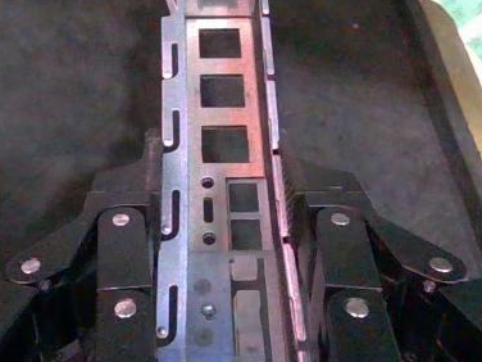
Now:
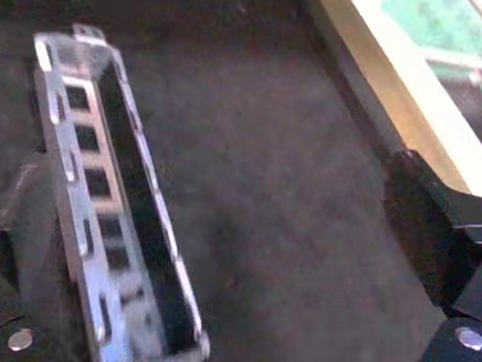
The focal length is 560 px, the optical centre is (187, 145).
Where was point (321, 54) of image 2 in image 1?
[425, 91]
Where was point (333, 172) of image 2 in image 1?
[424, 218]
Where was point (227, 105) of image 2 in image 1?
[331, 124]
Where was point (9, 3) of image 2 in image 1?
out of view
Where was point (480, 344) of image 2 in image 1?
on the gripper
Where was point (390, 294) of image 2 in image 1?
out of view
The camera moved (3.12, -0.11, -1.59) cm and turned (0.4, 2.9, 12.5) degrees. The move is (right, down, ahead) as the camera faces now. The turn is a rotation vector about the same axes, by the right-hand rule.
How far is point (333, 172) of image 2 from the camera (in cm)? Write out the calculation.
Same point in image 1: (424, 218)
Lens distortion: small
Without the rotation = (424, 218) rotated by (-0.4, -2.9, -12.5) degrees = (402, 171)
Disparity in x = 402 − 333 = 69 px
Pixels from centre = 402 − 187 = 215 px
Depth = (focal length × move right − pixels from centre × move ahead) / disparity = (560 × 3.12 − 215 × (-1.59)) / 69 = (1747.2 − (-341.85)) / 69 = 2089.05 / 69 = 30.3 cm
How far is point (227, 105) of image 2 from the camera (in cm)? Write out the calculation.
Same point in image 1: (331, 124)
Lens distortion: small
Without the rotation = (331, 124) rotated by (-0.4, -2.9, -12.5) degrees = (294, 101)
Disparity in x = 294 − 227 = 67 px
Pixels from centre = 294 − 187 = 107 px
Depth = (focal length × move right − pixels from centre × move ahead) / disparity = (560 × 3.12 − 107 × (-1.59)) / 67 = (1747.2 − (-170.13)) / 67 = 1917.33 / 67 = 28.6 cm
